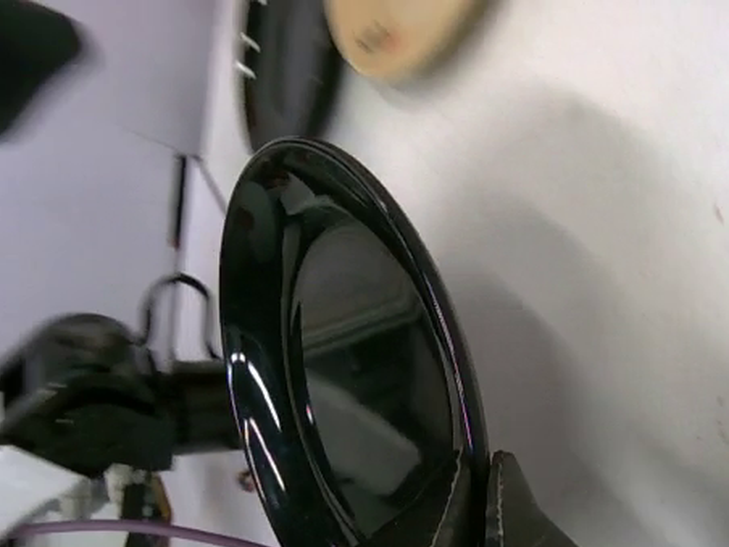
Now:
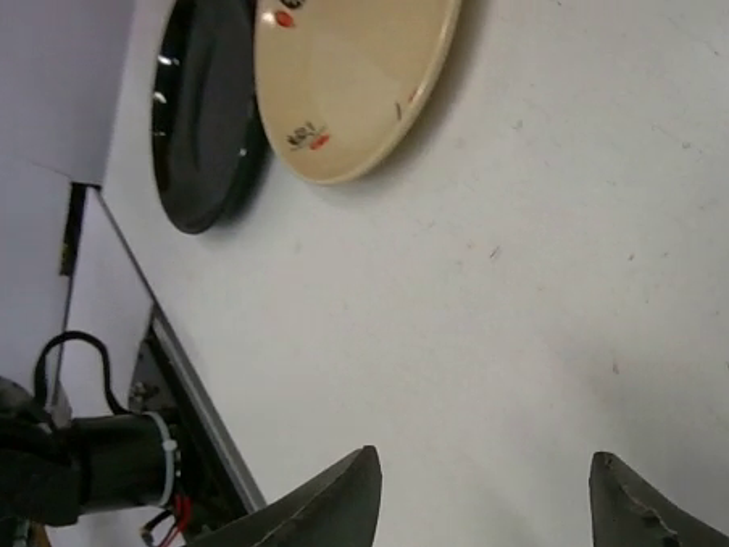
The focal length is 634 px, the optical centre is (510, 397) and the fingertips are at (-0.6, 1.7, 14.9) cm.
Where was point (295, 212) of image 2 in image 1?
[369, 122]
